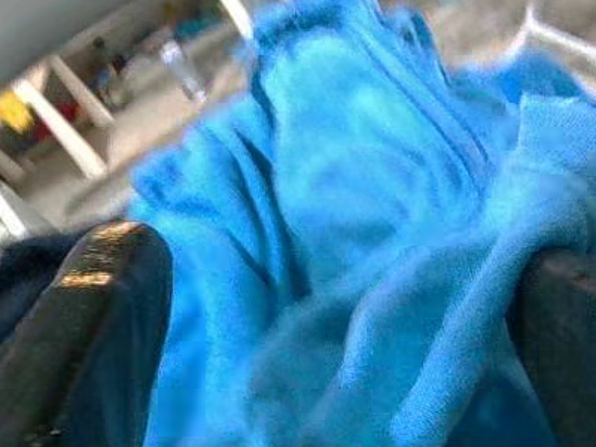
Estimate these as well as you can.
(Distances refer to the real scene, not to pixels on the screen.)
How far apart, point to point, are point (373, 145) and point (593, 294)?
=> I get 98 mm.
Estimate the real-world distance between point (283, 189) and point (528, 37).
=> Estimated: 1104 mm.
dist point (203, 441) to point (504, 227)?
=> They're about 70 mm apart.
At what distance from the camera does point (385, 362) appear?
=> 96 mm or so.
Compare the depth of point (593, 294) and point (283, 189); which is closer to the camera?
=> I'd say point (593, 294).
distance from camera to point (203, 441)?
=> About 118 mm.
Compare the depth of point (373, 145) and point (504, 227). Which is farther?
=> My answer is point (373, 145).
